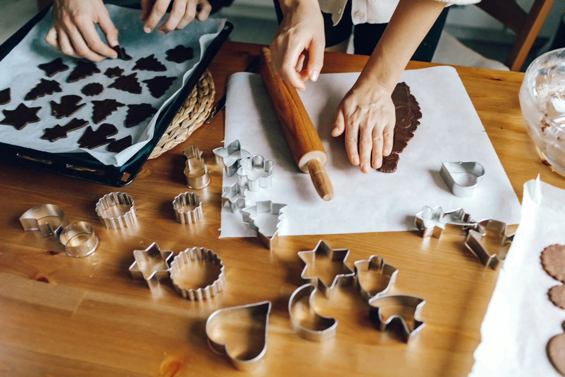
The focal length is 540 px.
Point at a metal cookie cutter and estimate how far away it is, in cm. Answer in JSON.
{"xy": [241, 315], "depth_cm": 56.3}
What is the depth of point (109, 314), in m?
0.567
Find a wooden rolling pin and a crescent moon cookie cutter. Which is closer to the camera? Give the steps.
Wooden rolling pin: at (297, 128), depth ~ 72.0 cm
Crescent moon cookie cutter: at (310, 317), depth ~ 56.4 cm
Comparison: 56.4 < 72.0
Closer to the camera: crescent moon cookie cutter
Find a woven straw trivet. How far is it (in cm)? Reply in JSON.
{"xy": [189, 116], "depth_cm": 75.3}
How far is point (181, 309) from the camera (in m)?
0.571
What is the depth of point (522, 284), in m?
0.575
